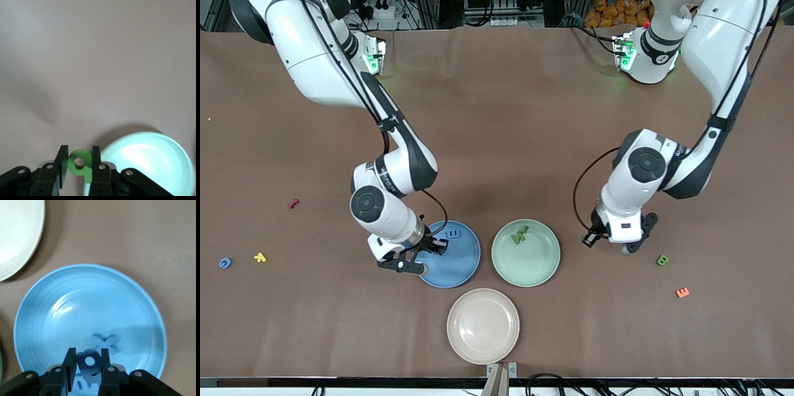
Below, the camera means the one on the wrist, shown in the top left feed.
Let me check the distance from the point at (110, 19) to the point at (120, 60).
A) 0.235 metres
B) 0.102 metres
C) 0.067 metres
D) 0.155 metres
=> C
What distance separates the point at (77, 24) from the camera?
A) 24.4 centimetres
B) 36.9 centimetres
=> A
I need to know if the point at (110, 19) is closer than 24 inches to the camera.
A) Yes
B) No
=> A
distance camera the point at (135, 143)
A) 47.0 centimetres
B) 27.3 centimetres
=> B
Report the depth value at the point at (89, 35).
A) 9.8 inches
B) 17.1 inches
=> A
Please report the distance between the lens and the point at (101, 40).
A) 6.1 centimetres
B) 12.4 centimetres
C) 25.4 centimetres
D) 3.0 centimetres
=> C
